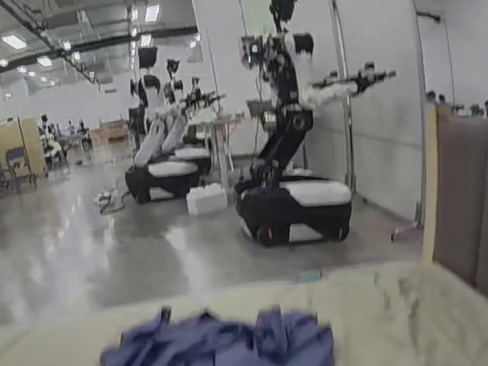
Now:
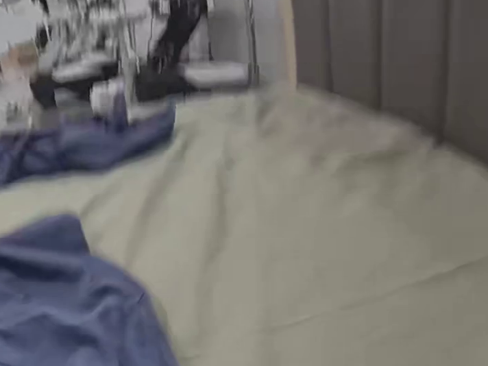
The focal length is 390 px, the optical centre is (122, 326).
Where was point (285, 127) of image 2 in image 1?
[441, 354]
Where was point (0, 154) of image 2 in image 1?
out of view
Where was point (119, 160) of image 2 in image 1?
out of view
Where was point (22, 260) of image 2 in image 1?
out of view
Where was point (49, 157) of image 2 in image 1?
out of view
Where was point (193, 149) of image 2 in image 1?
out of view
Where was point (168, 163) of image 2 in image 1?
out of view
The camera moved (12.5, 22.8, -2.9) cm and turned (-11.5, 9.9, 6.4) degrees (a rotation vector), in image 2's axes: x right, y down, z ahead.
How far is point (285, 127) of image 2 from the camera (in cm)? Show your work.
Same point in image 1: (441, 354)
Lens distortion: too large to triangulate
Depth: about 55.0 cm
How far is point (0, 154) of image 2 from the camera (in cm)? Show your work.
Same point in image 1: out of view, so can't triangulate
Depth: about 58.0 cm
